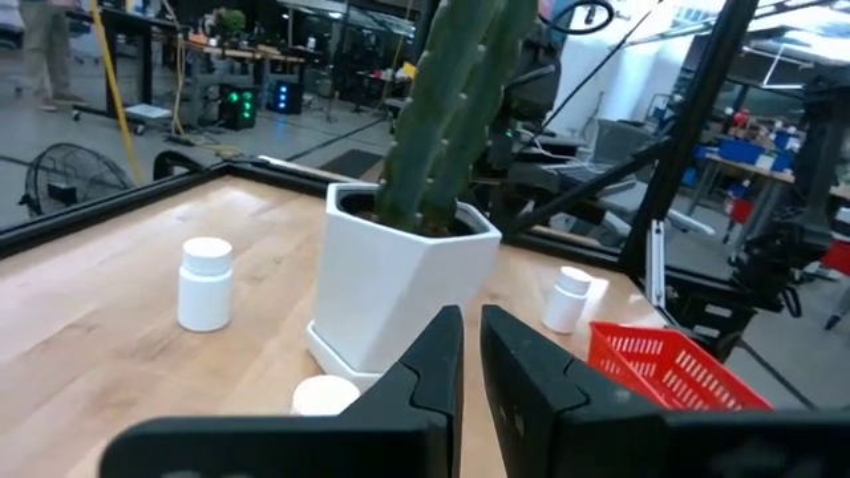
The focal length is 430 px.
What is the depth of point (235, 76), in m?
3.84
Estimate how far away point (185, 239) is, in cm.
49.8
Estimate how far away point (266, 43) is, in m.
4.25
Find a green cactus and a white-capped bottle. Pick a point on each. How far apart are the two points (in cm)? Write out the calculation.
Green cactus: pixel (449, 59), depth ≈ 27.4 cm
White-capped bottle: pixel (567, 296), depth ≈ 48.9 cm
Difference in the image plane ≈ 23.0 cm
Depth difference = 48.9 - 27.4 = 21.5 cm
Straight-line distance = √(difference in the image plane² + depth difference²) = √(23.0² + 21.5²) = 31.5 cm
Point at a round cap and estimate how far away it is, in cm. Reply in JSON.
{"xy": [207, 260], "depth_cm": 33.6}
